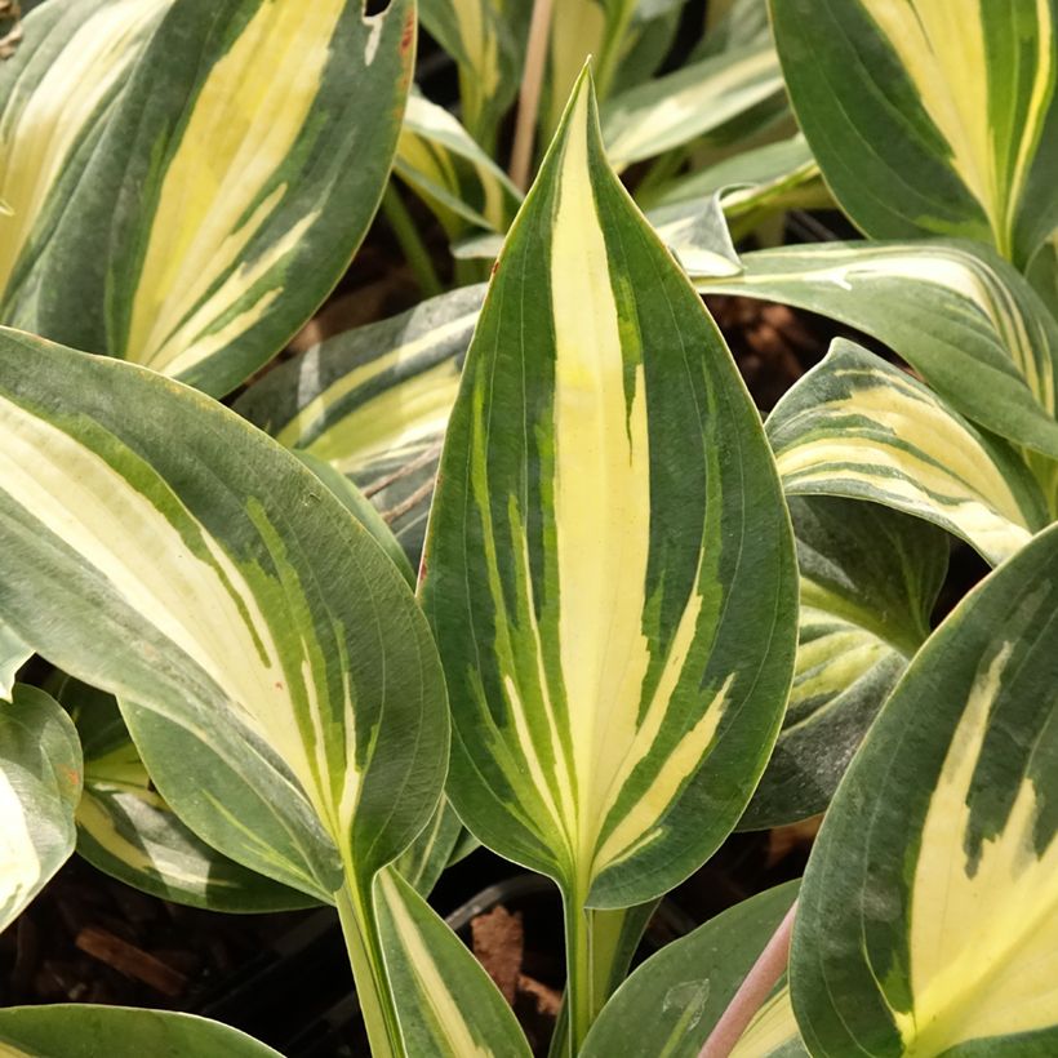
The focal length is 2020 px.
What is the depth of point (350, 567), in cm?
24.7
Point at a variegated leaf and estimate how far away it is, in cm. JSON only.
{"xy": [603, 555], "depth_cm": 25.5}
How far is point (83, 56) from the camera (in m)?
0.350
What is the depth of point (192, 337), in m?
0.335
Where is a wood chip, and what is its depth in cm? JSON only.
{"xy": [132, 961], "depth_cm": 35.4}
